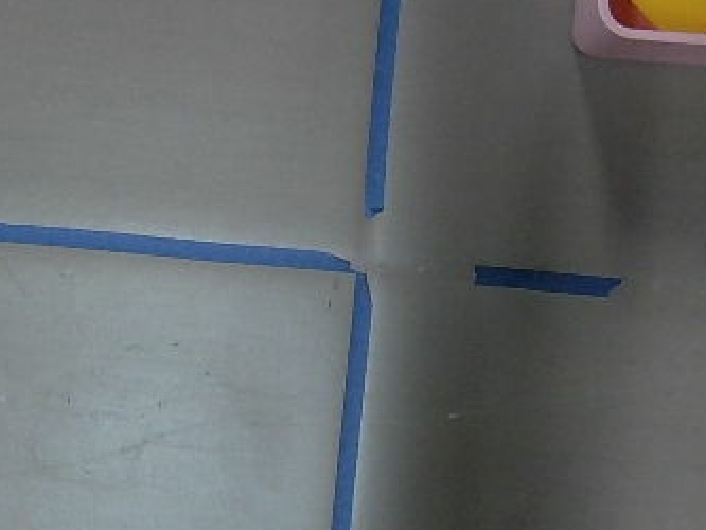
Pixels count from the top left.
Checking: how far is the spot at x=155, y=22 from my camera right now?
A: 20.8 cm
B: 32.4 cm
C: 13.3 cm
D: 50.6 cm
D
Now find how far the spot at x=579, y=13 is from the spot at x=45, y=179.
A: 28.2 cm
B: 19.8 cm
A
camera to the spot at x=304, y=87 distance pls
A: 108.7 cm
B: 34.5 cm
C: 74.1 cm
D: 50.6 cm
D
